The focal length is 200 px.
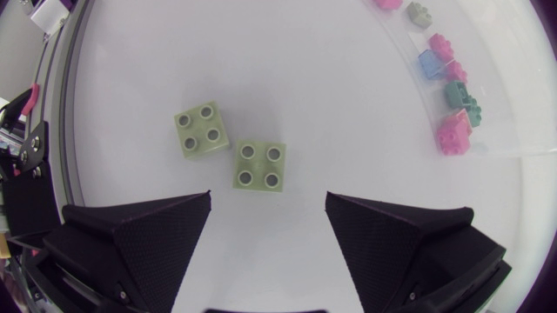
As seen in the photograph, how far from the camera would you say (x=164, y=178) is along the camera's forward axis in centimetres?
13.4

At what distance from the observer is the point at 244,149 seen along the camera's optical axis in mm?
123

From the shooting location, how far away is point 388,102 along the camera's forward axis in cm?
15.9

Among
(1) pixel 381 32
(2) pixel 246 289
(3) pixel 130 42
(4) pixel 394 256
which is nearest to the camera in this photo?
(4) pixel 394 256

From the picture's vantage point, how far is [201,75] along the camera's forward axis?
0.148 metres

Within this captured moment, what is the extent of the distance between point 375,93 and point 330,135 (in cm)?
6.5

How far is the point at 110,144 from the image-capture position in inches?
5.21

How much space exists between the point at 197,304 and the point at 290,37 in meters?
0.249

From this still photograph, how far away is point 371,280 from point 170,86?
181mm

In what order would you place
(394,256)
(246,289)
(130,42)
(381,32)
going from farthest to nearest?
(381,32) > (130,42) > (246,289) > (394,256)

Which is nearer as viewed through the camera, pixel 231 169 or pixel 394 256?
pixel 394 256

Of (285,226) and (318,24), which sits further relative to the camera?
(318,24)

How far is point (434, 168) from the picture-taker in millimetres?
155

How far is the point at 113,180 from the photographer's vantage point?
5.05 inches

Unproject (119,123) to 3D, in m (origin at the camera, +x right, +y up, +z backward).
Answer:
(-0.132, 0.021, -0.136)

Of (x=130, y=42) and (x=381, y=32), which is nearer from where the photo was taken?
(x=130, y=42)

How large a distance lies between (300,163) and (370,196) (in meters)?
0.066

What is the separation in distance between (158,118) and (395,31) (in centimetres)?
27.4

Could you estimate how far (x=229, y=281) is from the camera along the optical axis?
0.411ft

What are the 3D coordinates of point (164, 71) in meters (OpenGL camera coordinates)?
(-0.093, 0.065, -0.146)

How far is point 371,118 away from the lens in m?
0.155

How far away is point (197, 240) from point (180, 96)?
4.33 inches

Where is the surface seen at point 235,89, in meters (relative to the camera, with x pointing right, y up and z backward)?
(-0.027, 0.044, -0.148)
